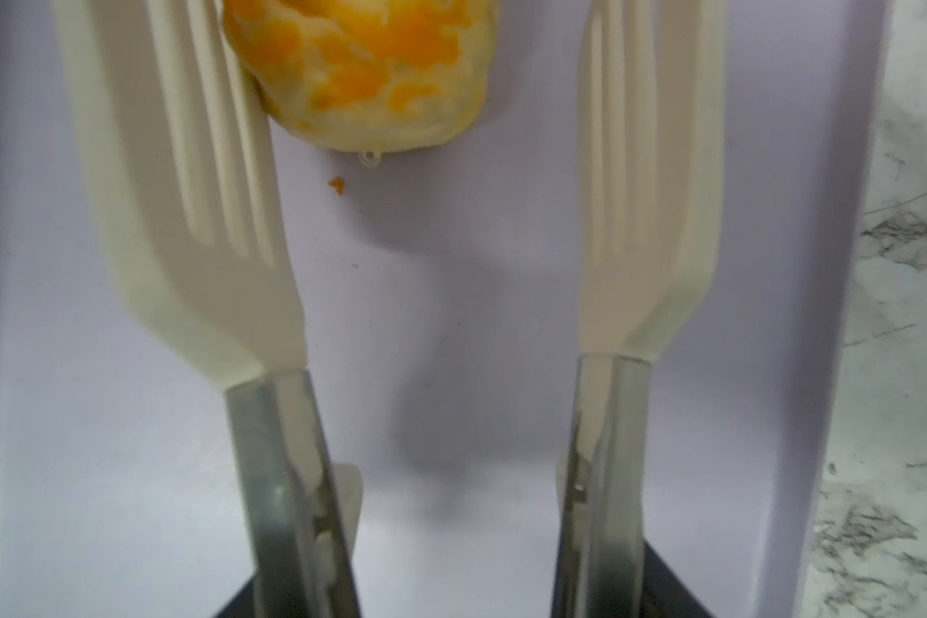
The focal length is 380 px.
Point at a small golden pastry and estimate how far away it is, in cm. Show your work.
Location: (365, 48)
Edge pixels: (241, 61), (491, 61)
Apparent size = 491 - 241 = 250 px
Physical size ≈ 4.9 cm
Depth = focal length * physical size / apparent size = 380 * 4.9 / 250 = 7.4 cm
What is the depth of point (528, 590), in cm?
13.2
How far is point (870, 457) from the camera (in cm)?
15.6
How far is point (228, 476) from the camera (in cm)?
11.4
